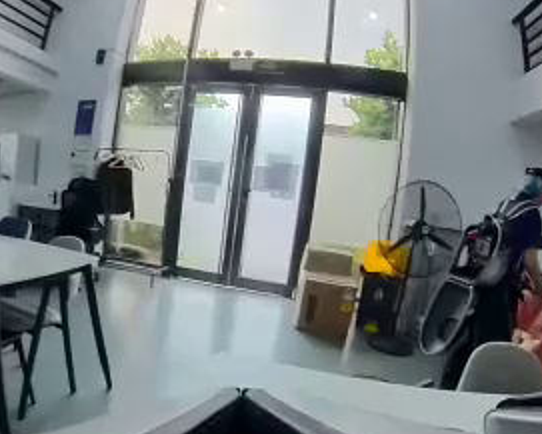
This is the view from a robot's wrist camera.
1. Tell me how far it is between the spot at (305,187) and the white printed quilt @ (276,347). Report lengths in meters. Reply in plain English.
I can't see the white printed quilt here.
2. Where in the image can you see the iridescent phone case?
I can't answer that: there isn't an iridescent phone case in the photo.
3. Does the standing fan @ (421,239) or the spot at (389,267) sit farther from the camera? Reply in plain English.
The spot at (389,267) is further.
4. How far into the scene is the spot at (223,291), counting from the camera in meters? Reply in plain English.
Maybe 3.32 metres.
